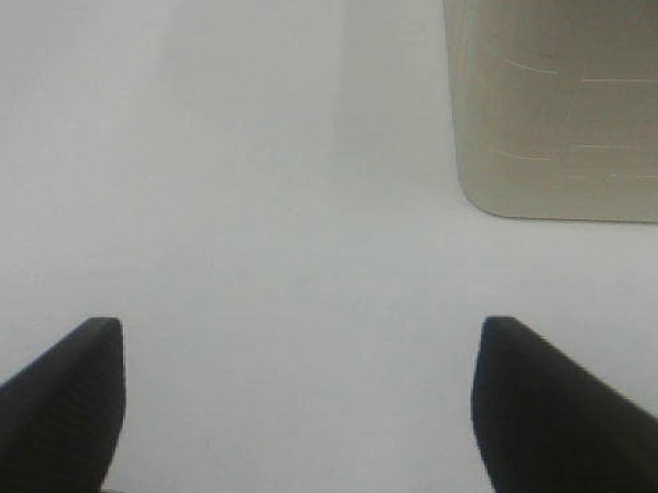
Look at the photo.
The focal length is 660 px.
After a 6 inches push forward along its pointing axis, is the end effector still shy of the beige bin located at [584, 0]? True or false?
True.
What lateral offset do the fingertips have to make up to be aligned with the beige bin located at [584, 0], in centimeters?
12.9 centimeters right.
